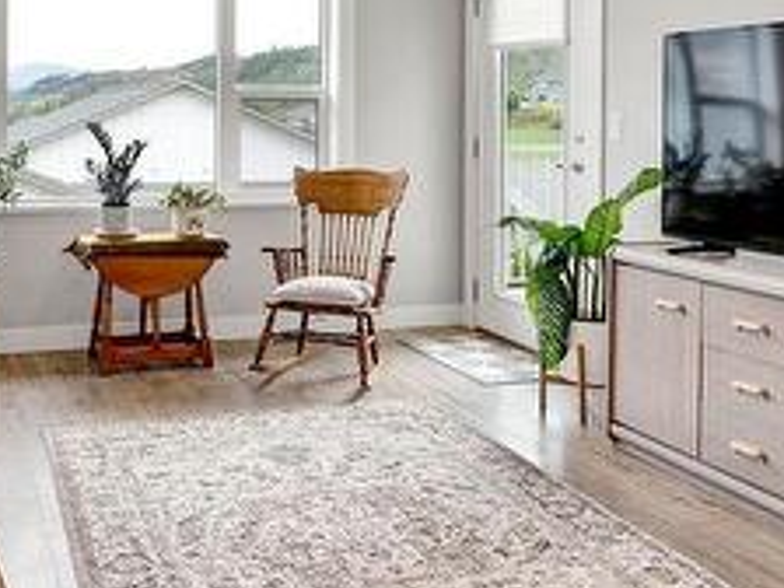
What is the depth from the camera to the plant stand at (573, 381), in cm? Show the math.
Opposite edges: (584, 341), (584, 425)
Real size parallel to the image plane ≈ 32.0 cm
Size in pixels = 425 - 341 = 84 px
Focal length ≈ 1110 px
Distance from the camera = focal length × real size / size in pixels = 1110 × 32.0 / 84 = 422.9 cm
